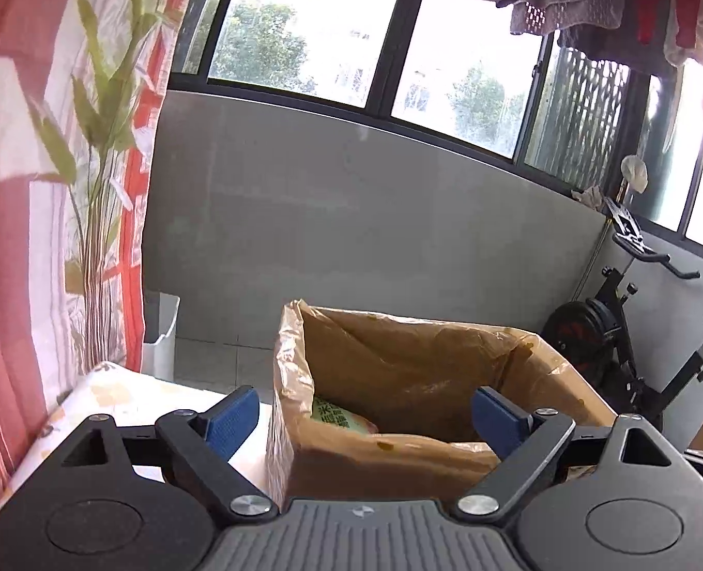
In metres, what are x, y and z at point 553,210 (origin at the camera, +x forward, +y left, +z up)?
(1.699, -0.994, 0.381)

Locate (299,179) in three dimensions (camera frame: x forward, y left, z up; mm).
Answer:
(1392, 194, 395)

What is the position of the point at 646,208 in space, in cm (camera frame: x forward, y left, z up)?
(166.6, -164.2, 45.1)

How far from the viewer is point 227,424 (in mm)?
110

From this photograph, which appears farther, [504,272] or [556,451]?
[504,272]

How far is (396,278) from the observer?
164.1cm

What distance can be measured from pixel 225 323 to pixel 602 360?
165.4 cm

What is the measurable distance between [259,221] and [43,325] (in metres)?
1.066

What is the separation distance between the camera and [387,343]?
0.411 m

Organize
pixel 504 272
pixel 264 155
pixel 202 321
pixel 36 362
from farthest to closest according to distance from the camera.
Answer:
pixel 504 272 → pixel 202 321 → pixel 264 155 → pixel 36 362

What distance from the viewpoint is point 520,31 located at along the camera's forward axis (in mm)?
1119

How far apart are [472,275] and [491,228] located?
0.777 ft

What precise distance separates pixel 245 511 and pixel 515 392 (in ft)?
1.430

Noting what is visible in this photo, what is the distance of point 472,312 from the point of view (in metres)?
1.809

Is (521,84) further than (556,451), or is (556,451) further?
(521,84)

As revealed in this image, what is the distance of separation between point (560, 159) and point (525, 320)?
0.910 m

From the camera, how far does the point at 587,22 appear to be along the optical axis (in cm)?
86.1

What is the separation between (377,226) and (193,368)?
3.015ft

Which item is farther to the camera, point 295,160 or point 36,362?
point 295,160

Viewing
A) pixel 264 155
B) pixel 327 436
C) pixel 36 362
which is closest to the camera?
pixel 327 436

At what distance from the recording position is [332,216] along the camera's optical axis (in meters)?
1.472

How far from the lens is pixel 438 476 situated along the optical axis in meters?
0.223

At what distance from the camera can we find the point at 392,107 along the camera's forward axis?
4.948 ft
